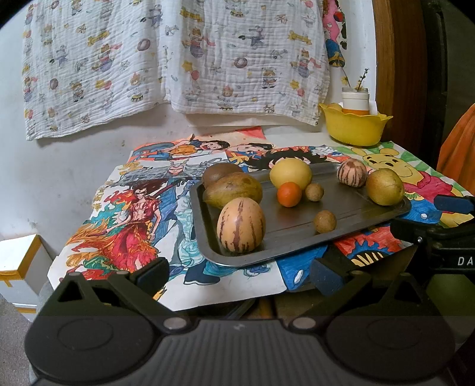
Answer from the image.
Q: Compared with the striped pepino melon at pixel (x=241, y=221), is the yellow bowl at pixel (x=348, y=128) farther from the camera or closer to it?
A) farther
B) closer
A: A) farther
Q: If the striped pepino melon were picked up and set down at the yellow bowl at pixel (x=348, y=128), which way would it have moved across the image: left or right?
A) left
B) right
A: B) right
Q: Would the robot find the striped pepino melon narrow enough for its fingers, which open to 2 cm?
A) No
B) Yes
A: A) No
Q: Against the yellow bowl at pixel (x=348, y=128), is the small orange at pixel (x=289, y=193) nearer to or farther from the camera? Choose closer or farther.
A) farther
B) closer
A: B) closer
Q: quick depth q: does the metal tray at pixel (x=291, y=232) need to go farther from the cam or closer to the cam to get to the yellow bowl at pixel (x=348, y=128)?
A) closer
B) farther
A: B) farther
